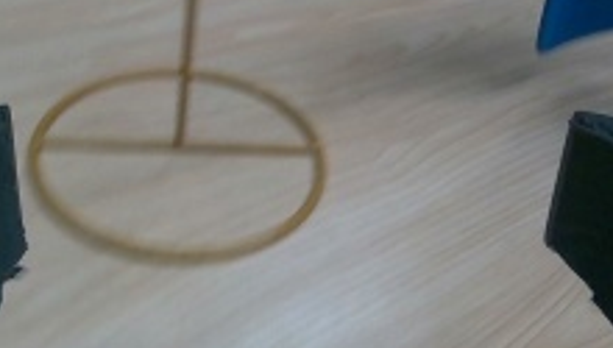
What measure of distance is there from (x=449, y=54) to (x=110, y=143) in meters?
0.277

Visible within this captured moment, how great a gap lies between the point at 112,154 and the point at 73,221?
0.054m

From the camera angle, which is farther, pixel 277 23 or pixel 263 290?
pixel 277 23

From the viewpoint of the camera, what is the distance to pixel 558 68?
48.5 cm

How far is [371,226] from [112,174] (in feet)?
0.440

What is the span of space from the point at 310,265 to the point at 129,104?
0.502 ft

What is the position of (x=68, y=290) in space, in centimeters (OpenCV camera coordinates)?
(-10.0, 4.9, 24.7)

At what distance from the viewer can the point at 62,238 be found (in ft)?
0.878

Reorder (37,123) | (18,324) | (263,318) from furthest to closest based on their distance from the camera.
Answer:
1. (37,123)
2. (263,318)
3. (18,324)

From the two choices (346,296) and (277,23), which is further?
(277,23)

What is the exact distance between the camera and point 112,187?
297 mm

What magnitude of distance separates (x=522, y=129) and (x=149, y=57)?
0.249 m

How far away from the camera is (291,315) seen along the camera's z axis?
26.1cm

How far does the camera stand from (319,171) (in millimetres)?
333

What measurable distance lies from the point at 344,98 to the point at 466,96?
3.56 inches

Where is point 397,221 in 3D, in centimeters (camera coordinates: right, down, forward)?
(4.5, 2.3, 31.8)

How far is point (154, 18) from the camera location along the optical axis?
44.5 centimetres

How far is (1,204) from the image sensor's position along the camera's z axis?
8.1 centimetres

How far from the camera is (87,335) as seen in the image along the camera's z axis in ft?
0.766

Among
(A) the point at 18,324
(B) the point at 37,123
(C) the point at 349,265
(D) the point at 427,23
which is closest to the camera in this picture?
(A) the point at 18,324

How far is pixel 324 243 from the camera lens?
29.6 cm

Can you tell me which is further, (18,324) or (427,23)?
(427,23)

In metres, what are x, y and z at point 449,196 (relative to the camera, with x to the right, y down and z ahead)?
(0.076, 0.011, 0.341)
